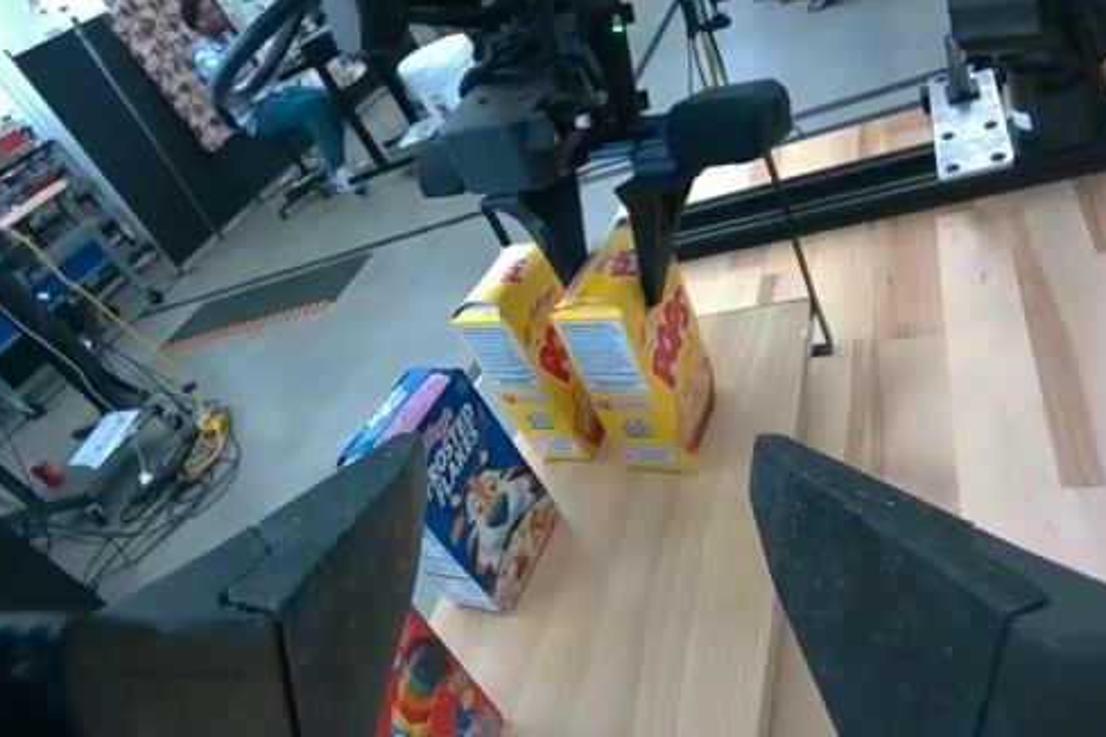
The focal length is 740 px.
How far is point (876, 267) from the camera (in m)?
0.549
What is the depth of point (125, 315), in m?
4.786
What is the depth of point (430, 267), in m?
3.242
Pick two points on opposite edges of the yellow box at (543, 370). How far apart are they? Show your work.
Real size: about 13.3 cm
Opposite edges: (489, 270), (590, 457)
Size in the image = sqrt((590 - 489)^2 + (457 - 270)^2) = 213 px
